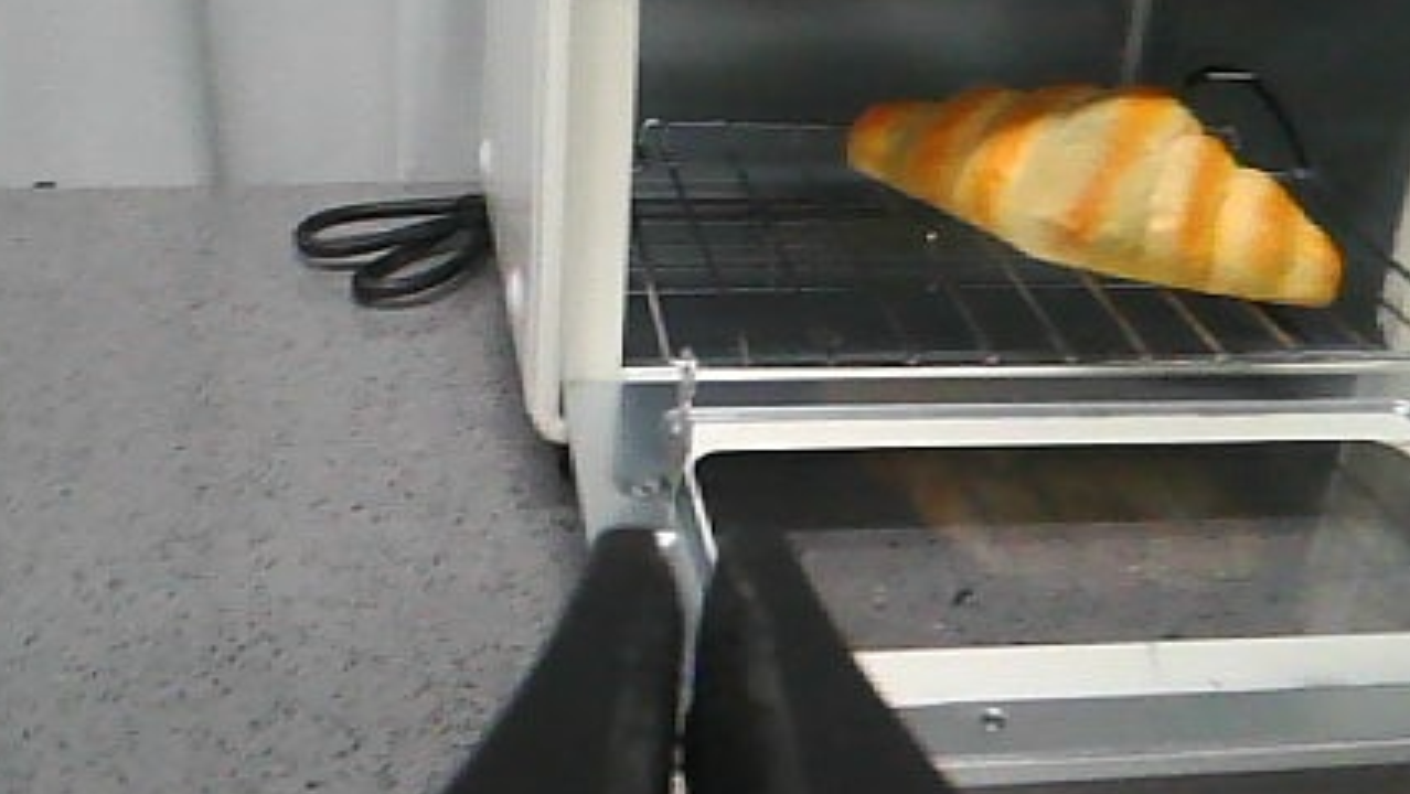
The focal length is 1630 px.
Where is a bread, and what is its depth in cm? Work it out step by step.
Position in the image: (1097, 180)
Edges: (855, 129), (1307, 215)
Apparent size = sqrt((1307 - 855)^2 + (215 - 129)^2) = 460 px
Actual size ≈ 14.4 cm
Distance = focal length * actual size / apparent size = 1630 * 14.4 / 460 = 51.0 cm
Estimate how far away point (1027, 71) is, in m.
0.709
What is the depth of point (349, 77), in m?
0.721
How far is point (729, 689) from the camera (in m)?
0.090
